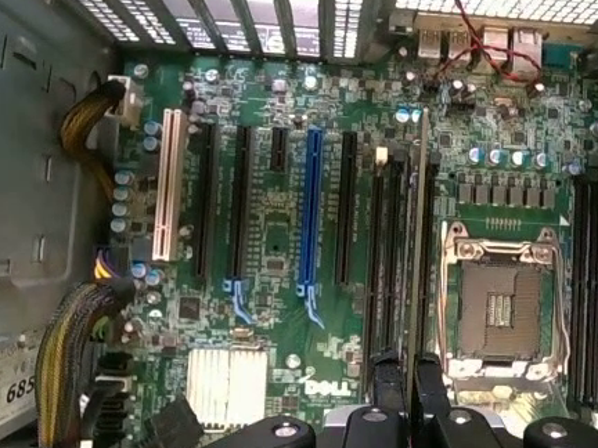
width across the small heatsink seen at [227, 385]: 4.3 centimetres.
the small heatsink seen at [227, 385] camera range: 30.4 centimetres.
